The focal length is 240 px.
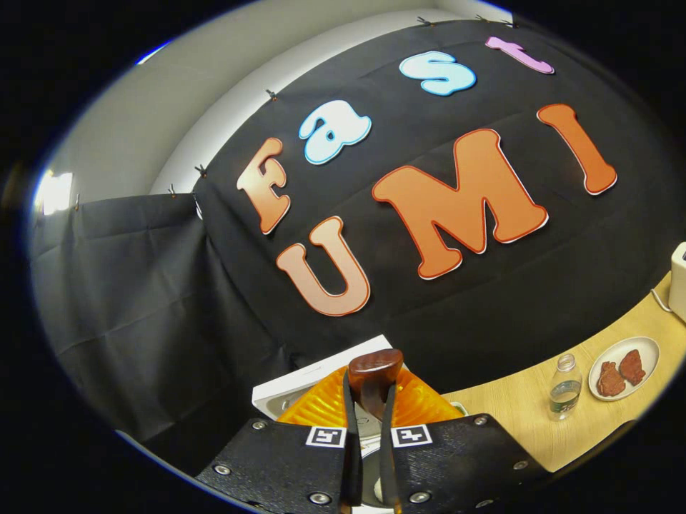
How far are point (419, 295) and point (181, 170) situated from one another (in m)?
1.47

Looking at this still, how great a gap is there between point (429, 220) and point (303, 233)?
39.0cm

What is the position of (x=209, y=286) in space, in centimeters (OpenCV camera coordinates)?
(-56.4, 13.5, 84.1)

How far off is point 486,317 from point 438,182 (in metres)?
0.41

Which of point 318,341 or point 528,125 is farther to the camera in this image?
point 318,341

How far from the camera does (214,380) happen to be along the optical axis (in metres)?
0.60

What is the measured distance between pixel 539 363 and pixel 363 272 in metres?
0.64

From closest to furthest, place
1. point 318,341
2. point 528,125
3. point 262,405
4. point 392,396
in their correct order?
point 392,396 → point 262,405 → point 528,125 → point 318,341

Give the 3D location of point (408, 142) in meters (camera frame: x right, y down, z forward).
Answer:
(0.160, -0.337, 0.508)

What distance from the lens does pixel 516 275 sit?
0.44 m

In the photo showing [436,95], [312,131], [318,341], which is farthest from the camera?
[318,341]

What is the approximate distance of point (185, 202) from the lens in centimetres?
98.1

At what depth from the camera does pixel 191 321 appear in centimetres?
68.9

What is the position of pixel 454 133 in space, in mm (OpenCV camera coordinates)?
(267, -353, 447)

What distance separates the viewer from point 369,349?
256 millimetres

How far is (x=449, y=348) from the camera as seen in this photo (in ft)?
1.83

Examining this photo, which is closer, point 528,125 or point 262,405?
point 262,405

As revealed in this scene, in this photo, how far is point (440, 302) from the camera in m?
0.55

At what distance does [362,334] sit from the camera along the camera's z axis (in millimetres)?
694

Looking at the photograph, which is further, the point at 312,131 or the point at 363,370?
the point at 312,131

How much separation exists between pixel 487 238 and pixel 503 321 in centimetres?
25.7

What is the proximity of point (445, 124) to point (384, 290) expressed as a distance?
1.760 feet

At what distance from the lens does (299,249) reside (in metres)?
0.75
